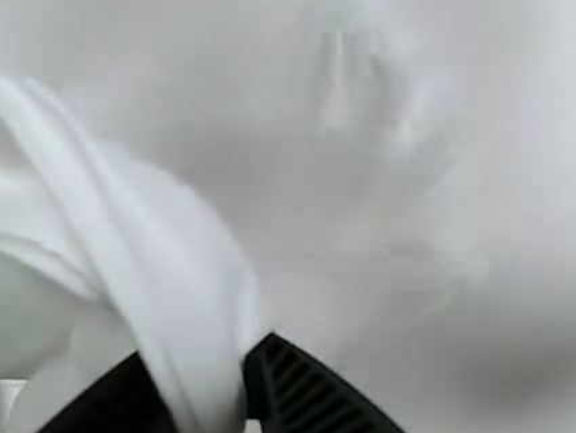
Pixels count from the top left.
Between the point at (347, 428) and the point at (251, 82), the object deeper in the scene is the point at (251, 82).
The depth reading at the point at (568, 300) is 209 mm.
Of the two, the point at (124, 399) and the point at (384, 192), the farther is the point at (384, 192).
